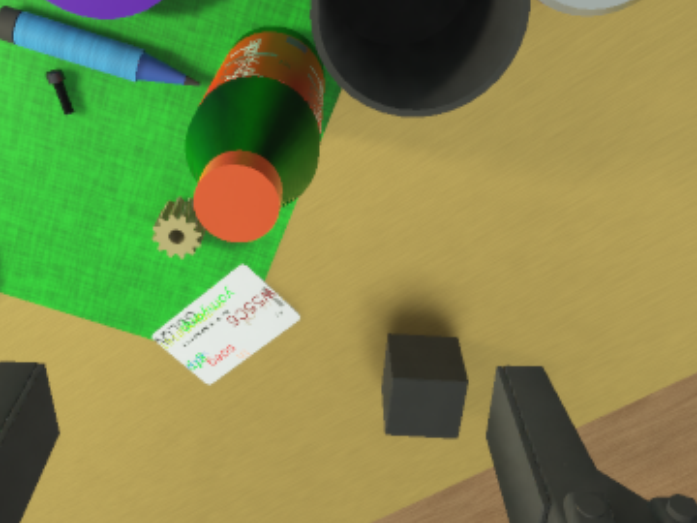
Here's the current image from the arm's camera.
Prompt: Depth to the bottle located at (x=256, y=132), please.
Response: about 0.261 m

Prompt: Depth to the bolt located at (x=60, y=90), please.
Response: about 0.380 m

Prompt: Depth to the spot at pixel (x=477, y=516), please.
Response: about 1.858 m

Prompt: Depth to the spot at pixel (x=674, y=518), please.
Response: about 0.120 m

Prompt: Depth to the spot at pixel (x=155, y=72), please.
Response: about 0.368 m

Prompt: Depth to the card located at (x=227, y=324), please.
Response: about 0.466 m

